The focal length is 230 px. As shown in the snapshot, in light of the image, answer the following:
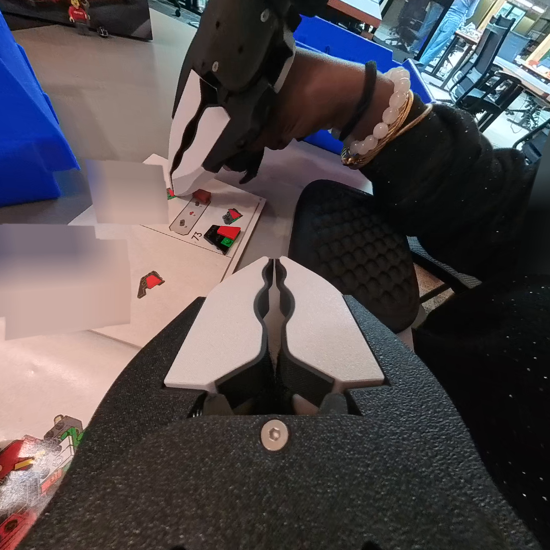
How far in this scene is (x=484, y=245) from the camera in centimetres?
22.1

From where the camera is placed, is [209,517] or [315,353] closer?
[209,517]

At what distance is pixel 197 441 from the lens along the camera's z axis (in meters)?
0.049

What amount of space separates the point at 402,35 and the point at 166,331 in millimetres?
2823

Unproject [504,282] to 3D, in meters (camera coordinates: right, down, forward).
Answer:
(0.191, 0.006, 0.192)

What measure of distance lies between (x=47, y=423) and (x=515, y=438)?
246mm

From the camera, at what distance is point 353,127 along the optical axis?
18.6 cm

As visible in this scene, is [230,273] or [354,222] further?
[354,222]

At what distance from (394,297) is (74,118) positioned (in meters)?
0.365

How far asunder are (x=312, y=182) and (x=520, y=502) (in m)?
0.285

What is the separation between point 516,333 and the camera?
0.154 m

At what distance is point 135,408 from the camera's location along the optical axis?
0.059 meters

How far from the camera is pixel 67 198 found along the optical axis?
186 millimetres

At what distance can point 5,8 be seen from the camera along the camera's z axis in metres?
0.320

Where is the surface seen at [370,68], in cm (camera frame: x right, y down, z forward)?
(6.7, -14.6, 16.3)

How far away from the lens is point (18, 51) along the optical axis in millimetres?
187

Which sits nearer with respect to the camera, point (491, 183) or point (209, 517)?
point (209, 517)

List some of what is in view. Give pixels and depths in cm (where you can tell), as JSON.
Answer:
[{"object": "black mesh chair", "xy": [486, 63]}, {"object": "open instruction booklet", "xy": [184, 267], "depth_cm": 17.8}, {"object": "loose dark red brick", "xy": [201, 195]}]
